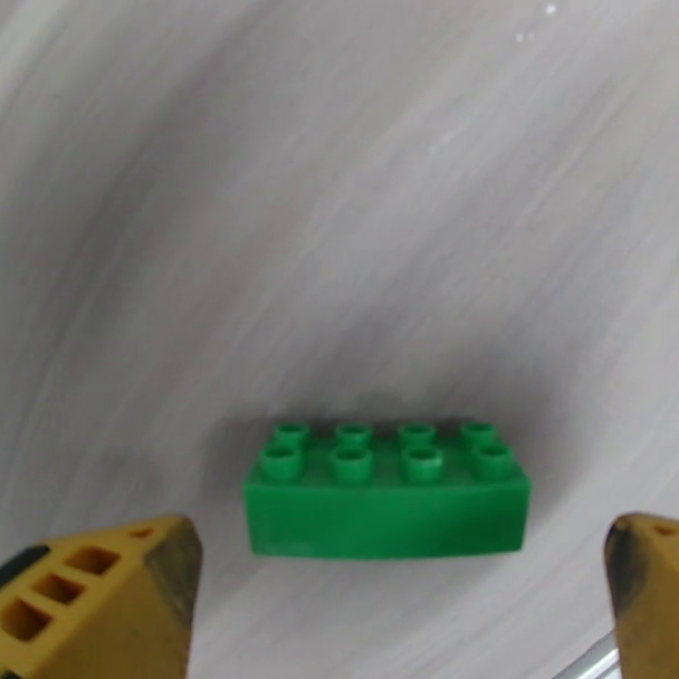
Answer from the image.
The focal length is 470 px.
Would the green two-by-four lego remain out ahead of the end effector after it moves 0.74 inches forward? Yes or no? No.
